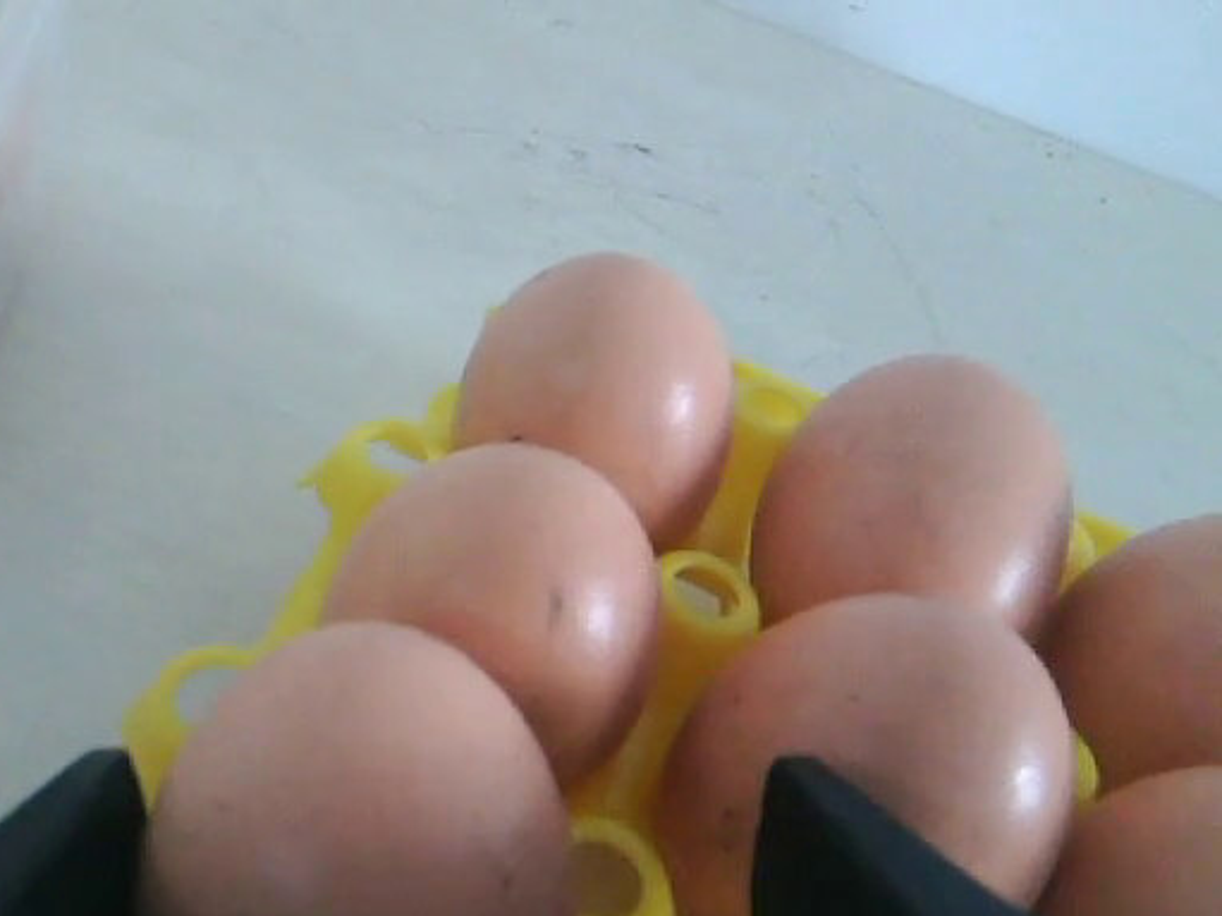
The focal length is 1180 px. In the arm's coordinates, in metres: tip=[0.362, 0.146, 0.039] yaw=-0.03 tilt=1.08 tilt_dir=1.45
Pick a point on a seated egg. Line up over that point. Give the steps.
Seated egg: at (355, 886)
Going straight down, the gripper lands at: (457, 836)
Gap right in the image: about -0.013 m
Gap up in the image: about -0.015 m
Image right, in the arm's axes = (cos(yaw), sin(yaw)) = (cos(-0.03), sin(-0.03)) = (1.000, -0.030)
Image up, in the arm's axes = (-sin(yaw), cos(yaw)) = (0.030, 1.000)
Move = gap right * image right + gap up * image up = -0.013 * (1.000, -0.030) + (-0.015) * (0.030, 1.000) = (-0.013, -0.015) m
Goal = tip + move = (0.362, 0.146) + (-0.013, -0.015) = (0.349, 0.131) m
Length of the move = sqrt((-0.013)^2 + (-0.015)^2) = 0.01985 m
Lined up before the move (within 0.02 m)? 0.01985 < 0.02, so yes
